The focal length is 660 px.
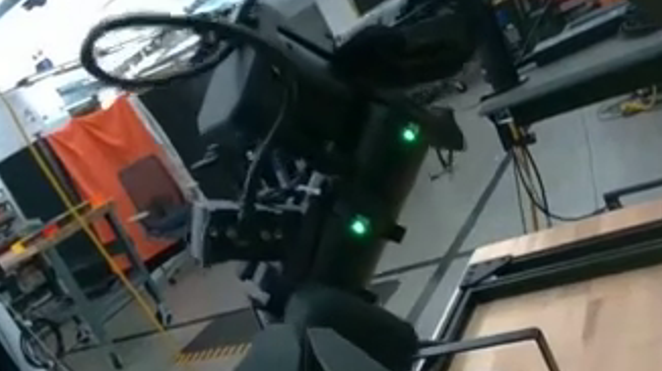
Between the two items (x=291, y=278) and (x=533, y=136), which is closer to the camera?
(x=291, y=278)

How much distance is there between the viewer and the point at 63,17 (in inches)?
192.48

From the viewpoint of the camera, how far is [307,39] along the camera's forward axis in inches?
14.89

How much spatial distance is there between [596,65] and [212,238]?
921 mm

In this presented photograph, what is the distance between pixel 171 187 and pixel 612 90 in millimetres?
4540

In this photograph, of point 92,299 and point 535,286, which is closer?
point 535,286

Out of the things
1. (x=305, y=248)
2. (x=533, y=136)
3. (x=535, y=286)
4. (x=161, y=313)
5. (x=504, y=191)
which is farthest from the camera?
(x=161, y=313)

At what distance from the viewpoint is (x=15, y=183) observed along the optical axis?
4572 millimetres

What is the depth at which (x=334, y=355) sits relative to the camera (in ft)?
0.300

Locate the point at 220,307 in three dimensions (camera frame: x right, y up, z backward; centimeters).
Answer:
(-75.4, -82.6, -435.5)

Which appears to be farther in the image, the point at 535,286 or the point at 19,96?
the point at 19,96

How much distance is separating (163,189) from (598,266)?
4.774 m

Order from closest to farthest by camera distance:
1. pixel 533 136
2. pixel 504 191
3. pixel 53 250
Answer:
pixel 533 136
pixel 504 191
pixel 53 250

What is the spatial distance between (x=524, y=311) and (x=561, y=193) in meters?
2.437

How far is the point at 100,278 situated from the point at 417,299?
265.5 centimetres

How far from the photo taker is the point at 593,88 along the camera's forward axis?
1.131 meters

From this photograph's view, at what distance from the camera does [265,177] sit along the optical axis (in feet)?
1.208

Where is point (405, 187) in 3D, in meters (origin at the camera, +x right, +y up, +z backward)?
(0.041, -0.002, -0.393)

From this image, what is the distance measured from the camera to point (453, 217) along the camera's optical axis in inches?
159.29

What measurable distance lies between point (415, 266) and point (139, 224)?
2471 mm

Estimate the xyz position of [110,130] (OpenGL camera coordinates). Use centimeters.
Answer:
(-174.1, 43.2, -505.5)

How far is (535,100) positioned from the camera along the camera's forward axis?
1.203 metres

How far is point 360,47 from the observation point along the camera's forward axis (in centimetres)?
38.2
